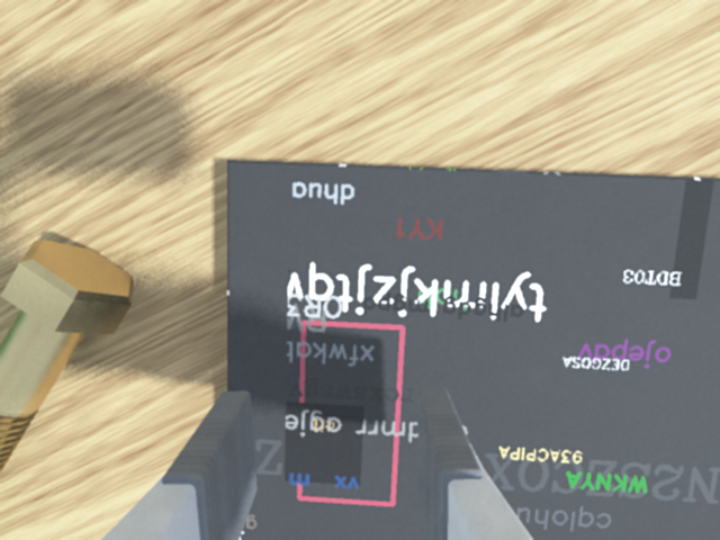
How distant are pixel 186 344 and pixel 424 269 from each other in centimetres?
9.0

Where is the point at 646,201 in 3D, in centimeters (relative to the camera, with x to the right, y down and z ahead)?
(7.8, -1.9, 12.2)

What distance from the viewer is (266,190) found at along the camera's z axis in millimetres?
127

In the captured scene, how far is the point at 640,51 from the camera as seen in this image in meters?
0.139

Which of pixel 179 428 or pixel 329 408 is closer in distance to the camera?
pixel 329 408

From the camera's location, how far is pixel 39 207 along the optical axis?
0.155 m

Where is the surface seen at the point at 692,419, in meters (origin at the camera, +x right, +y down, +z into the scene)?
(0.097, 0.043, 0.130)

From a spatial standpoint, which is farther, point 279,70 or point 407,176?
point 279,70

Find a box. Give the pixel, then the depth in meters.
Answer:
[486, 314], 0.129 meters

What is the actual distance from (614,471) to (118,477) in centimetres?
17.1

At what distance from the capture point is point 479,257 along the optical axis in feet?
0.415

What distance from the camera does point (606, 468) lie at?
0.133m

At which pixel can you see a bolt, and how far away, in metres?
(62, 305), 0.126 metres

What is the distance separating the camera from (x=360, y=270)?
0.421 feet

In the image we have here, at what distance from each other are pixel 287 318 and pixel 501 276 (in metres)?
0.063

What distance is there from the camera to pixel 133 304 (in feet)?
0.519

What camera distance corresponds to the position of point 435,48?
14.2cm

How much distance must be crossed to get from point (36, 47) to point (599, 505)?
230mm
